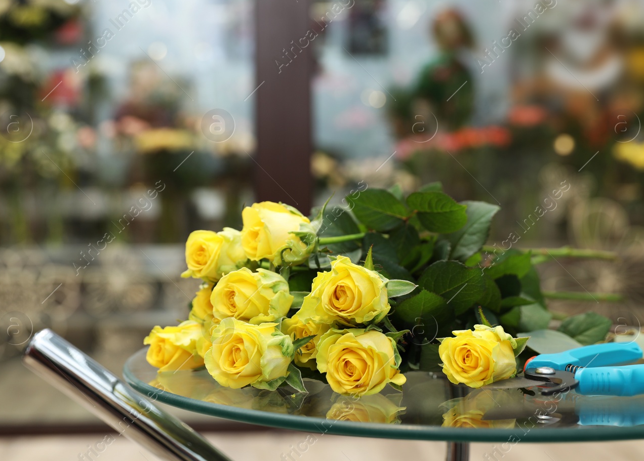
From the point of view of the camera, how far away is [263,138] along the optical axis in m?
2.60

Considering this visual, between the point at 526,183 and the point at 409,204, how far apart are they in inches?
81.6

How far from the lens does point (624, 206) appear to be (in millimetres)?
2688

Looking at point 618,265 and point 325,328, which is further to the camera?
point 618,265

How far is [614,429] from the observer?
0.48 metres

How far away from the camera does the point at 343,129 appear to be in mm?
2631

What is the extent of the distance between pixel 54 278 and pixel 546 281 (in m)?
1.97

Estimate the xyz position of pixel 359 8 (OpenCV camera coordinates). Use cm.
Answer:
(15, -87, 259)

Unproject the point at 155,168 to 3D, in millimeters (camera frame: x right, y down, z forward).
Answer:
(-662, -248, 2619)

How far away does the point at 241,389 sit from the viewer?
616 millimetres

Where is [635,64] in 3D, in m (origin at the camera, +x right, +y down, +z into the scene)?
(1.25, -0.66, 2.63)

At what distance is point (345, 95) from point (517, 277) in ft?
6.52

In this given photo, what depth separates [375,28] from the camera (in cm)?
260

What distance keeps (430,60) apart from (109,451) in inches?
75.4

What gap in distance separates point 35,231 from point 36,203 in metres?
0.11

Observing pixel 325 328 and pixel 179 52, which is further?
pixel 179 52

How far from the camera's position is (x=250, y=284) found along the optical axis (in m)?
0.63

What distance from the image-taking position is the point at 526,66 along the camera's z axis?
2621 mm

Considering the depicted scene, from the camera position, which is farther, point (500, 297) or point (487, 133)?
point (487, 133)

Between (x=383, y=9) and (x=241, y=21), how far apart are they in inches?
22.1

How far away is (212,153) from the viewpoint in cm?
262
